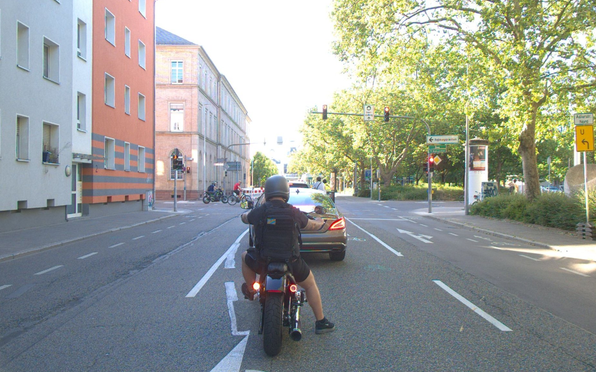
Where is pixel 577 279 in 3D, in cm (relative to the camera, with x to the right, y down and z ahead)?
(478, 154, 890)

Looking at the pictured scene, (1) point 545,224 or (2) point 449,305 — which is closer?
(2) point 449,305

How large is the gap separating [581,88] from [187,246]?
17.0 meters

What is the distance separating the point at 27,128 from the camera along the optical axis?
54.7ft

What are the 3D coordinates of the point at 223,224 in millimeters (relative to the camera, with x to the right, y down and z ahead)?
(-2978, 1475, 21042)

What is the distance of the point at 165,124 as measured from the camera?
4823cm

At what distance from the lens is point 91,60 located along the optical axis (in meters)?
21.8

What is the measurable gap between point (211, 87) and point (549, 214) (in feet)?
144

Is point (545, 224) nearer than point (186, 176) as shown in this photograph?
Yes

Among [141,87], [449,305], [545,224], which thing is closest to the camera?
[449,305]

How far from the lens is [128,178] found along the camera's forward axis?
26.5m

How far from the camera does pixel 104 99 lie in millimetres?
23252

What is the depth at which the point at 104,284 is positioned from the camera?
335 inches

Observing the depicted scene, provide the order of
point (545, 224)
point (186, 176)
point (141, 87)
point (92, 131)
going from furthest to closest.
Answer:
point (186, 176), point (141, 87), point (92, 131), point (545, 224)

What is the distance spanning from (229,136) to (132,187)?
43.1m

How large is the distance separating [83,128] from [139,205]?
8258 mm

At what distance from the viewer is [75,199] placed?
2149 cm

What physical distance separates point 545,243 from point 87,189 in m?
17.5

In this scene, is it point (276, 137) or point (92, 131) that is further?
point (276, 137)

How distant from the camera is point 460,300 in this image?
6968mm

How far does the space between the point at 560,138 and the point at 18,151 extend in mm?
23992

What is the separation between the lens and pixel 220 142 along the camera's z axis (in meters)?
60.8

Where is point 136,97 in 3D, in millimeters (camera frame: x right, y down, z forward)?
(-8582, -4511, 27909)
